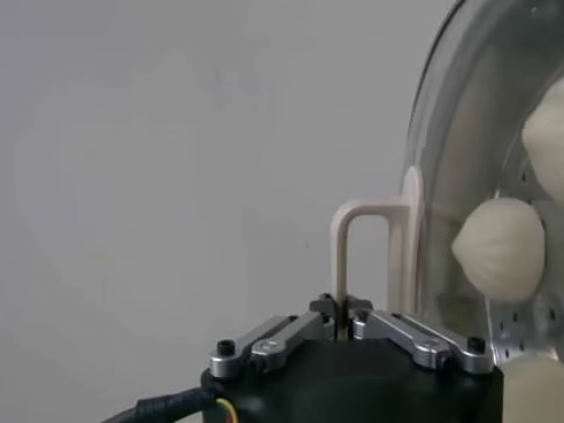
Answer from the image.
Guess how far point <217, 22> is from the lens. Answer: 51.1 centimetres
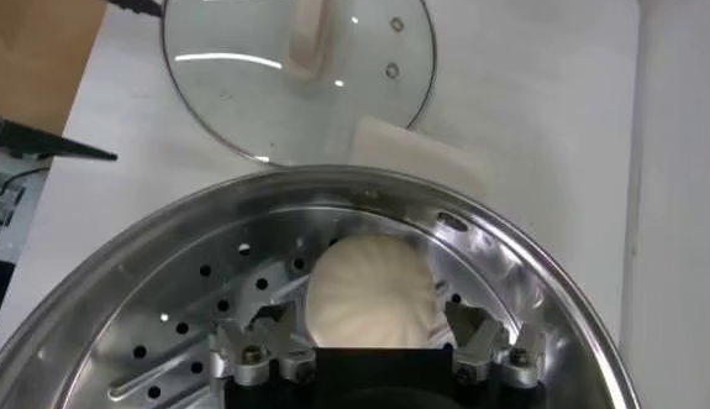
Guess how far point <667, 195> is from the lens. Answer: 44.7 centimetres
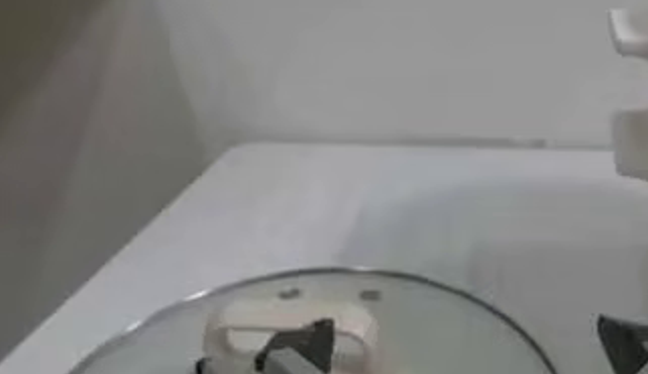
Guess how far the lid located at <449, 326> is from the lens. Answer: 41.4 centimetres
